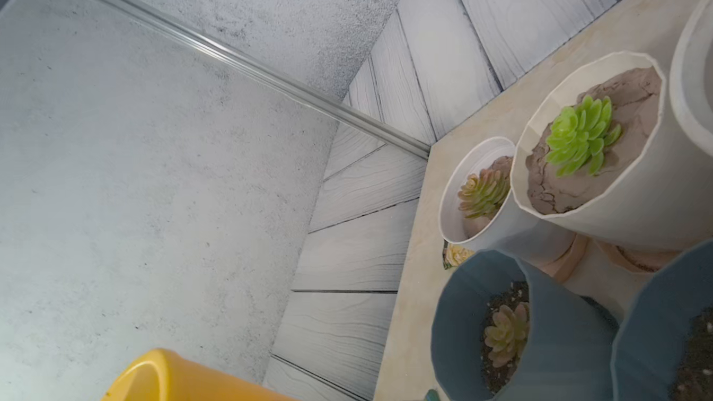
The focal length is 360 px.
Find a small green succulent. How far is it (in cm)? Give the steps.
Pixel: (581, 135)
Endpoints: (555, 118), (604, 149)
Span in the image = √((604 − 555)² + (149 − 118)²) = 58 px
True span ≈ 4.9 cm
Depth = focal length × true span / span in the image = 360 × 4.9 / 58 = 30.4 cm
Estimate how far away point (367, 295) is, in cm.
83.3
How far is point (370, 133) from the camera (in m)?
0.88
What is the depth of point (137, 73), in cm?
76.2
